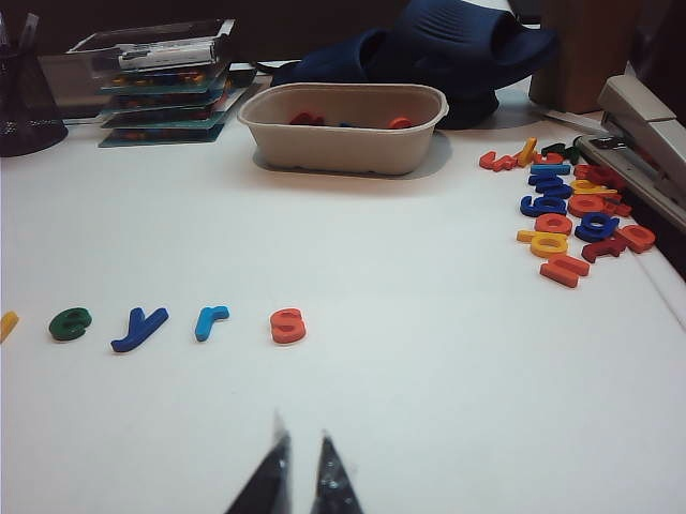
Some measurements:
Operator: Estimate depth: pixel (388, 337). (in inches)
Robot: Looks like 11.0 in.
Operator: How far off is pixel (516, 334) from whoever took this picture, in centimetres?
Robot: Depth: 27.5 cm.
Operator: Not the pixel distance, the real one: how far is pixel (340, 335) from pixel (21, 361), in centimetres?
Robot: Estimated: 18.5 cm.
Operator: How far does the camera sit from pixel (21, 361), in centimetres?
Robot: Depth: 28.3 cm.
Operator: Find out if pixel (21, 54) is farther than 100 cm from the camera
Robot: No
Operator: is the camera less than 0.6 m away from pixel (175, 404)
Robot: Yes
